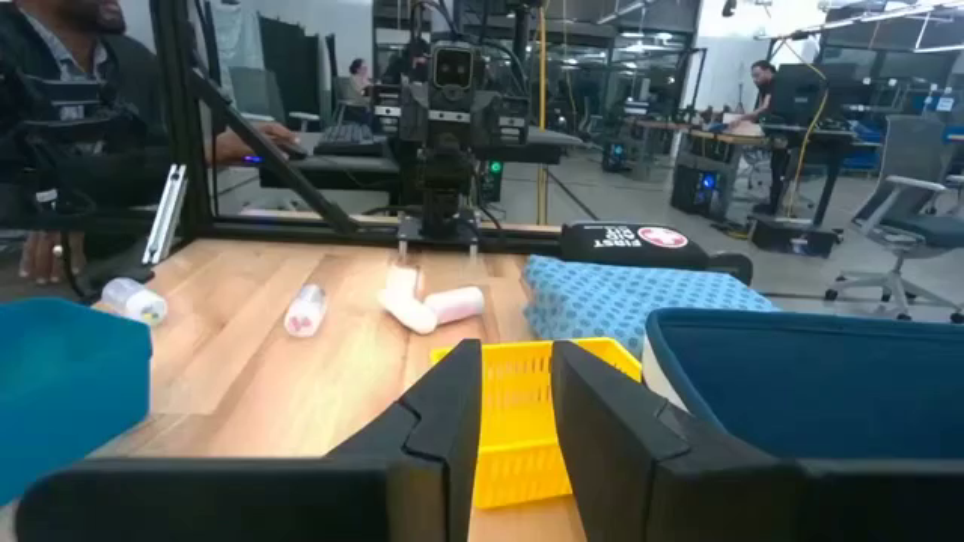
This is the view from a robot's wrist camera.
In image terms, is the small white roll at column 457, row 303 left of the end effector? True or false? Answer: true
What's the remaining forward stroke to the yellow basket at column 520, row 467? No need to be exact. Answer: 5 in
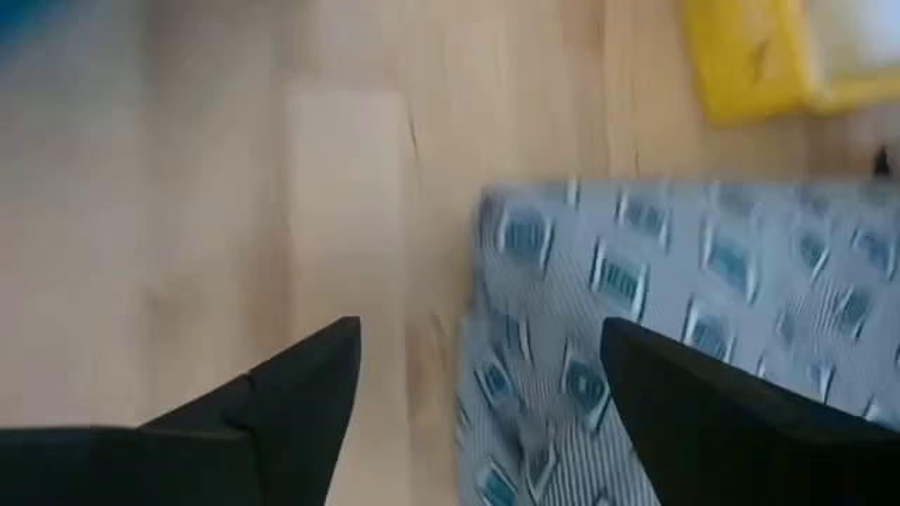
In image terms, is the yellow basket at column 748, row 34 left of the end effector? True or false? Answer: false
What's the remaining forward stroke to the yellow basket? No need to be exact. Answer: 4 in
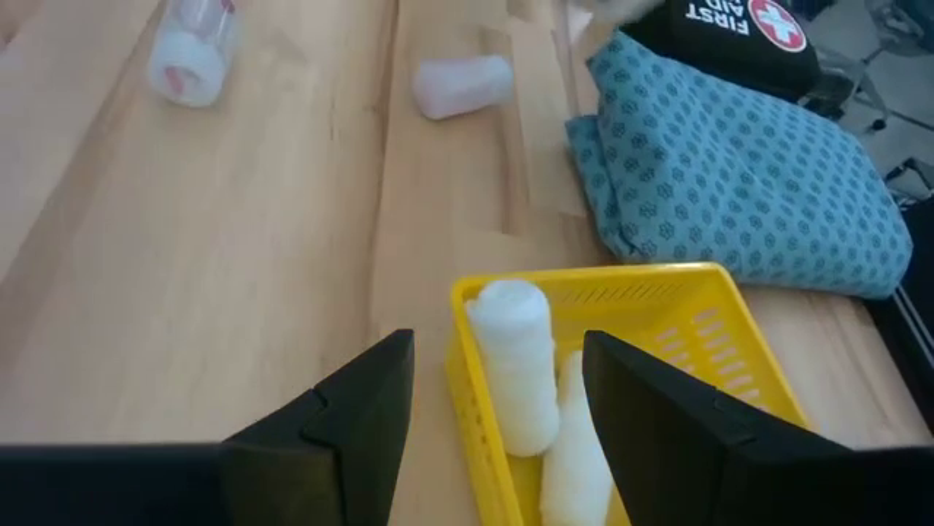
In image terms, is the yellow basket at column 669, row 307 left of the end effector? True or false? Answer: false
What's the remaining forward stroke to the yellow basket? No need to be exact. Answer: 5 in
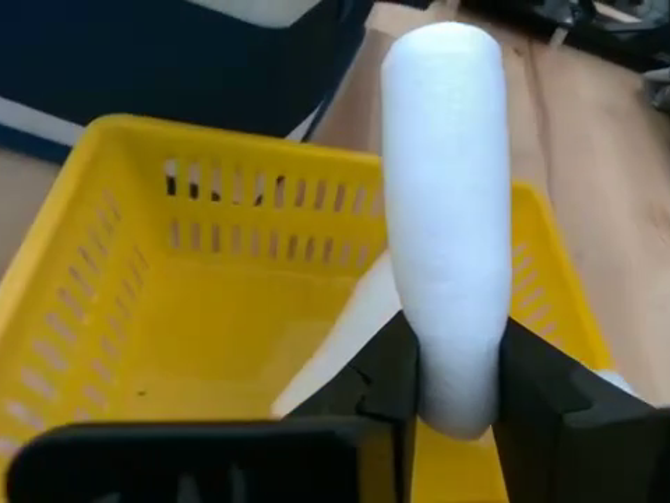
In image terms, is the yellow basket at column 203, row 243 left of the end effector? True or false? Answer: true
